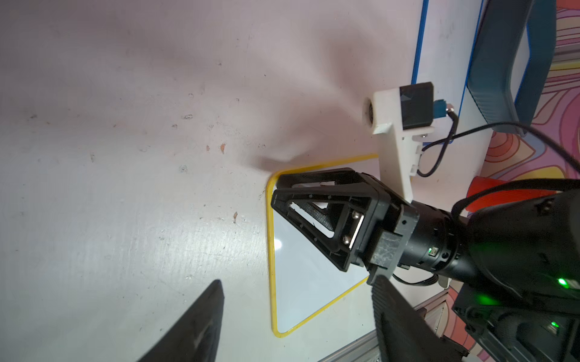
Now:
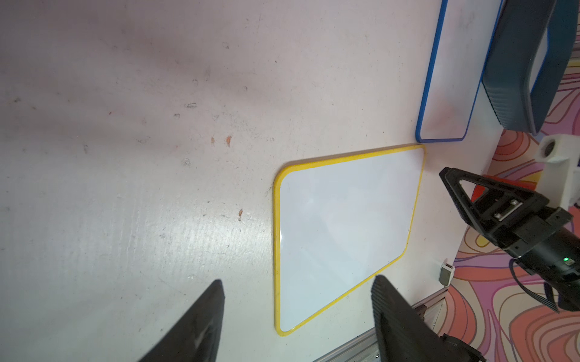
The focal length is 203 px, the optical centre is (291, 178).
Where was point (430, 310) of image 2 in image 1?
[430, 314]
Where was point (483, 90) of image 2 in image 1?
[469, 95]
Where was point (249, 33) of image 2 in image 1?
[239, 50]
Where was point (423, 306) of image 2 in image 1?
[423, 309]
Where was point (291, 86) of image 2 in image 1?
[280, 97]
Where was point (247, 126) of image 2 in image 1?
[240, 134]
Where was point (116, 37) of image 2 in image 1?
[120, 59]
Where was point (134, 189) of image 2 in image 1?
[135, 194]
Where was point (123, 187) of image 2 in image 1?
[125, 192]
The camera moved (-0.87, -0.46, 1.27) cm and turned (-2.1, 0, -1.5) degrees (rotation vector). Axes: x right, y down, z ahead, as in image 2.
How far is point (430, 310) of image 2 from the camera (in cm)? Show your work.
In image 1: (430, 314)
Lens distortion: small, but non-square pixels can throw off triangulation
Depth ≈ 64.8 cm
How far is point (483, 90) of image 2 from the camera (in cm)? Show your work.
In image 1: (469, 95)
Lens distortion: small
Without the rotation = (469, 95) rotated by (2.1, 0, 1.5) degrees = (474, 91)
Parallax in x = 474 - 483 = -9 px, too small to triangulate
Depth ≈ 44.3 cm
